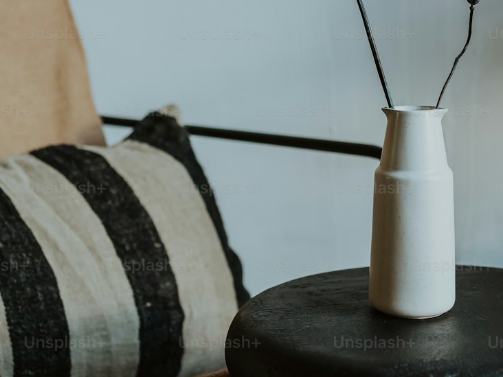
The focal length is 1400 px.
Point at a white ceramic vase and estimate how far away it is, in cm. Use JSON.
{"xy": [412, 217], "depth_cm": 137.4}
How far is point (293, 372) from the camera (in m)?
1.300
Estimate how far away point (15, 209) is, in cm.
163.6
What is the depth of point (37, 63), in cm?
202.0
